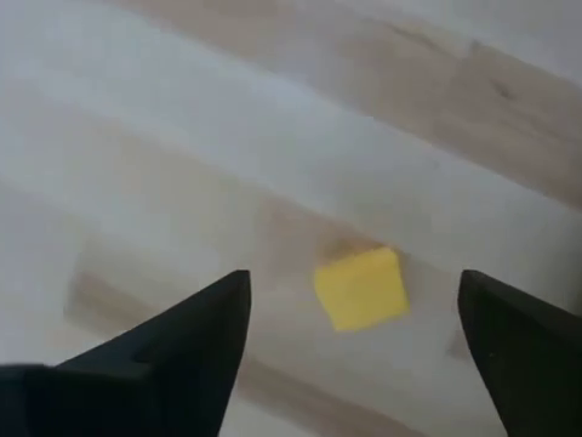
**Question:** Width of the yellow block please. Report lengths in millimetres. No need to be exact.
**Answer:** 35 mm.

